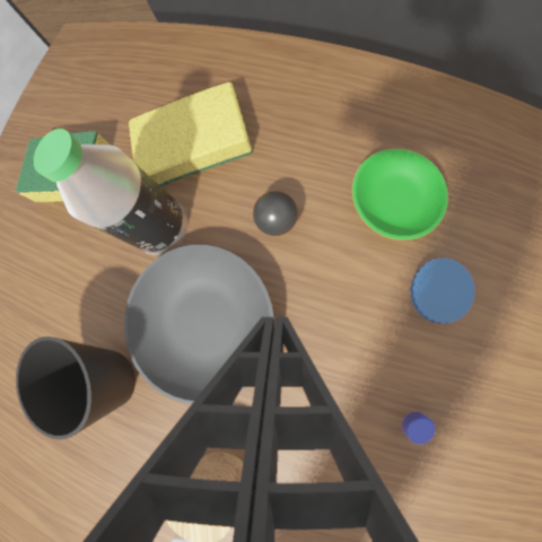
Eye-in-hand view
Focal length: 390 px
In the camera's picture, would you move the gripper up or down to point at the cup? Down.
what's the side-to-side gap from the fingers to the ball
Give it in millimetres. Left: 15 mm.
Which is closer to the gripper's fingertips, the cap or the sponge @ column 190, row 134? The cap.
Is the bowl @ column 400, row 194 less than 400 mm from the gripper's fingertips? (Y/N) Y.
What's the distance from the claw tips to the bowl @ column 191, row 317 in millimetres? 243 mm.
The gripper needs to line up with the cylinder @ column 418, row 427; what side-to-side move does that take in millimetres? Right: 101 mm.
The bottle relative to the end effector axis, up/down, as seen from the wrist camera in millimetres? Up: 11 mm.
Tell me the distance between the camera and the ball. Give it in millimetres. 319 mm.
